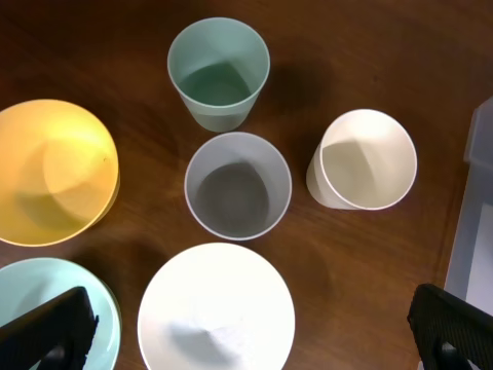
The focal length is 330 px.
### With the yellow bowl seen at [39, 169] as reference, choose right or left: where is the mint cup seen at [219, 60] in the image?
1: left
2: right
2

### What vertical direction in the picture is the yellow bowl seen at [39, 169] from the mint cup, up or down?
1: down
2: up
1

